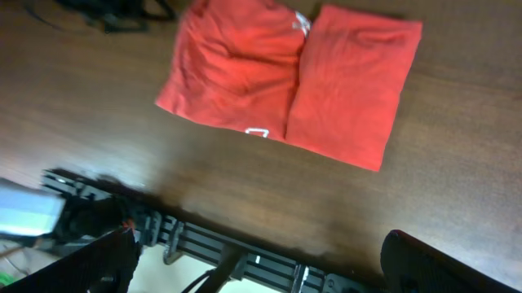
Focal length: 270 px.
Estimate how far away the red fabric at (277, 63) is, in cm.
45.5
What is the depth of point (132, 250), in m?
0.093
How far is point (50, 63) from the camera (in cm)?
57.7
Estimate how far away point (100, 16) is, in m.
0.388
